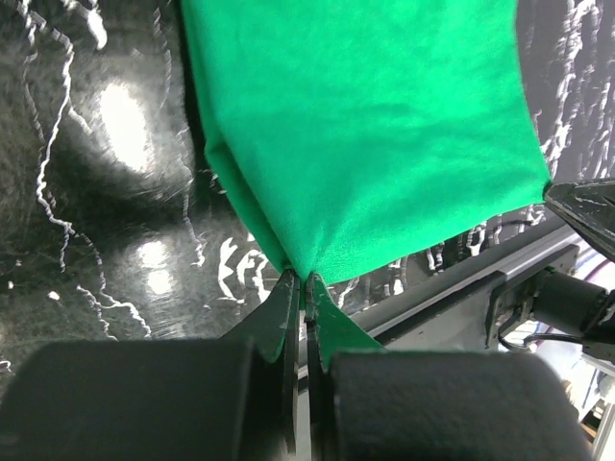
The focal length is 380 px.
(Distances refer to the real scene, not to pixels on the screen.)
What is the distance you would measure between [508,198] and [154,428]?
0.827 ft

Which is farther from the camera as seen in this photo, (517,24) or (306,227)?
(517,24)

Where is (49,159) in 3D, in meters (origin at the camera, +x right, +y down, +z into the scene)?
(-0.097, -0.028, 0.139)

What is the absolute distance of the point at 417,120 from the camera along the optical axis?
21.6cm

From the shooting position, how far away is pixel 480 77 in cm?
24.2

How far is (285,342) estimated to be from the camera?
3.13 inches

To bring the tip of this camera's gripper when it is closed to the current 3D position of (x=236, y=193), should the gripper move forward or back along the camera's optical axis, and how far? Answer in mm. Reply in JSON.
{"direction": "forward", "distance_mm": 20}

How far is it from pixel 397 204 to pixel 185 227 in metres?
0.106

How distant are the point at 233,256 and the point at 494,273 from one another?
1.010 ft

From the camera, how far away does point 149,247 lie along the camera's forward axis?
0.170m

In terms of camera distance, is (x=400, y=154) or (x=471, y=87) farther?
(x=471, y=87)

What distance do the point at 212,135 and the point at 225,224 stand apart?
0.151 ft

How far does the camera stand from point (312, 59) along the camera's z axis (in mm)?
182

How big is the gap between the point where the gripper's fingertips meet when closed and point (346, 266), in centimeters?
2.7

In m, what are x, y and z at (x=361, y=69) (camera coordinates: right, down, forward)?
(0.028, -0.087, 0.197)

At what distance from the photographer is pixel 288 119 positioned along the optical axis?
17.8cm

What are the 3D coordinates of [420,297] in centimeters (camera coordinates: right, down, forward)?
(9.7, 5.5, 32.5)

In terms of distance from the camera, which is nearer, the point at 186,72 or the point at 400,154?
the point at 186,72

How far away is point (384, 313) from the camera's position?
30.1 centimetres

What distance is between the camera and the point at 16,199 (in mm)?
136

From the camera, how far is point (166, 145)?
16.1cm

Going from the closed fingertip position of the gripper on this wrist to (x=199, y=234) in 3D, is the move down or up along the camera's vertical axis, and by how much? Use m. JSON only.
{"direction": "up", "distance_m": 0.019}

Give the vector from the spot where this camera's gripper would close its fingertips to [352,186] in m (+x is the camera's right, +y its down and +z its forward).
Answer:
(0.023, -0.042, 0.034)

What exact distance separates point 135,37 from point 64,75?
0.097 ft

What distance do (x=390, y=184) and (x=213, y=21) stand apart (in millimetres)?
111

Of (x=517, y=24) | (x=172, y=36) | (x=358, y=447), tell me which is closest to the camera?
(x=358, y=447)

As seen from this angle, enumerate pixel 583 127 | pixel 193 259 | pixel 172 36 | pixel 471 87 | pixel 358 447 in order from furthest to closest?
pixel 583 127 → pixel 471 87 → pixel 193 259 → pixel 172 36 → pixel 358 447
